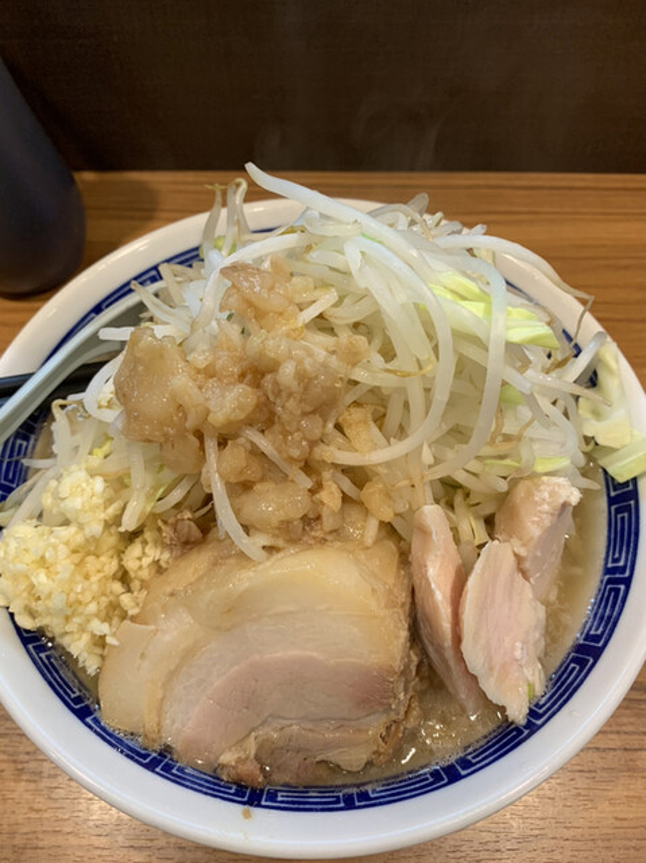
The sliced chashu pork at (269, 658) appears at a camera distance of 30.8 cm.
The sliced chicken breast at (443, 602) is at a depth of 30.2 cm.
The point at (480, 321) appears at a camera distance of 31.6 cm.
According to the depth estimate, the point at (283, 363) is 29.5 cm from the camera.
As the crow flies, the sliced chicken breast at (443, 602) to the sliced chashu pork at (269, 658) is 5.6 cm.
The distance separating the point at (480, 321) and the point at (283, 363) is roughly 6.6 cm.
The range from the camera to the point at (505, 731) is 31.4 cm.
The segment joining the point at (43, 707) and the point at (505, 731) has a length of 14.2 cm.
